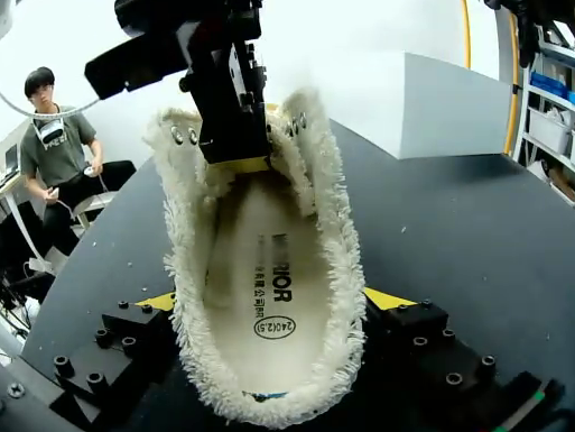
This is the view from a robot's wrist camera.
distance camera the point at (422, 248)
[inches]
Depth: 6.0 inches.
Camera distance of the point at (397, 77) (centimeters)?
23.1 centimeters.
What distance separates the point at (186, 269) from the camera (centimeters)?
The point at (186, 269) sits about 8.7 centimeters away.
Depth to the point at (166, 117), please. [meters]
Around 0.103 meters.
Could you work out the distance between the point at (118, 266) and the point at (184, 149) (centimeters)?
Roughly 11.9 centimeters in a straight line.
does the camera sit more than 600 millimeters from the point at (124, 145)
Yes
